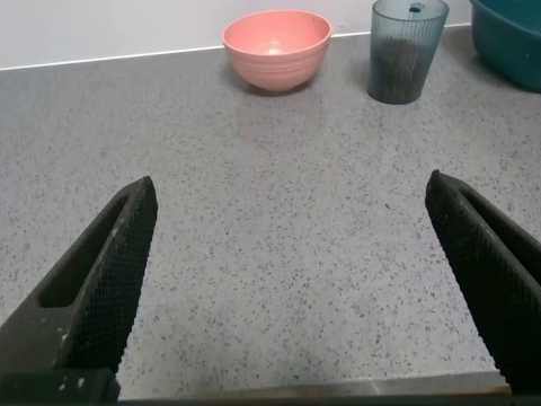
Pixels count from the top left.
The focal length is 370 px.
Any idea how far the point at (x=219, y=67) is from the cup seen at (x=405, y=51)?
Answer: approx 29.1 cm
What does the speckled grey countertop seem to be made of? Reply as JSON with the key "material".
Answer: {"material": "stone or a stone-like composite"}
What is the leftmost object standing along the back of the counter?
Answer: It is a pink bowl.
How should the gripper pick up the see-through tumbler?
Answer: Gently by its sides, keeping it upright.
